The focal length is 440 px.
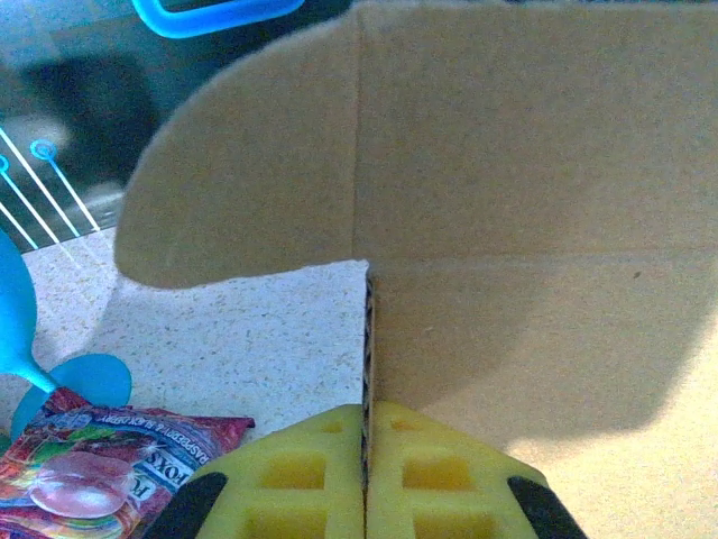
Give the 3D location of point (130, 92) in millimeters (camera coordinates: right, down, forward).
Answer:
(-182, -141, 346)

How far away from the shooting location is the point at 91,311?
1.115 feet

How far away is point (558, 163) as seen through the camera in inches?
2.51

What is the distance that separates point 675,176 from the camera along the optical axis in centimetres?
6.4

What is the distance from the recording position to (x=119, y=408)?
0.257m

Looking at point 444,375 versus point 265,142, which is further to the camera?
point 444,375

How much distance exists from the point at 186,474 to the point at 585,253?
0.219m

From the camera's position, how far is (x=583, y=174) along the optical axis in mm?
64

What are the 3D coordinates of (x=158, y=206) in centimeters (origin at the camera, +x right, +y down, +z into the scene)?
(-3.2, -1.0, 7.0)

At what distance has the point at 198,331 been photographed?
31.6 centimetres

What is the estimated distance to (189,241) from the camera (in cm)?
7.3

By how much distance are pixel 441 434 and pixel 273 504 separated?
0.103 ft

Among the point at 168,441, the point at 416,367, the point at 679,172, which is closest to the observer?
the point at 679,172

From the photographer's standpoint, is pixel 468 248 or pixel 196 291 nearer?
pixel 468 248

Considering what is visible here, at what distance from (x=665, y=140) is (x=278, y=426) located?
9.73 inches

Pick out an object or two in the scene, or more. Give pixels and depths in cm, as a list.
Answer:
- upright cardboard wall [527, 201]: 6.7 cm

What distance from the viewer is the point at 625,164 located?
2.49 inches

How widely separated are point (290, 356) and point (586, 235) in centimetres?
24.8
